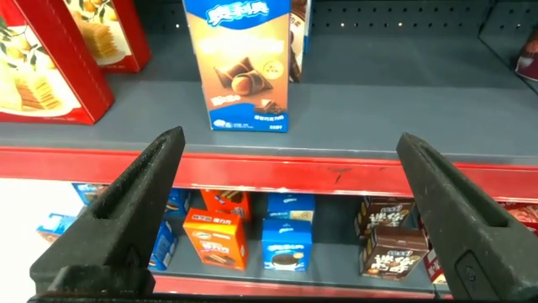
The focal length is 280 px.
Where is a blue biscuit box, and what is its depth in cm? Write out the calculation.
Location: (287, 234)
Edges: (262, 244), (311, 244)
Size in pixels = 311 - 262 = 49 px
True size ≈ 9.7 cm
Depth = focal length * true size / size in pixels = 280 * 9.7 / 49 = 55.4 cm
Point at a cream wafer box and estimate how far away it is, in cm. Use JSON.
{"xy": [55, 89], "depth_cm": 31.5}
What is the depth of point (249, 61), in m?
0.257
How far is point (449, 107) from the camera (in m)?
0.338
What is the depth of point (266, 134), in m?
0.319
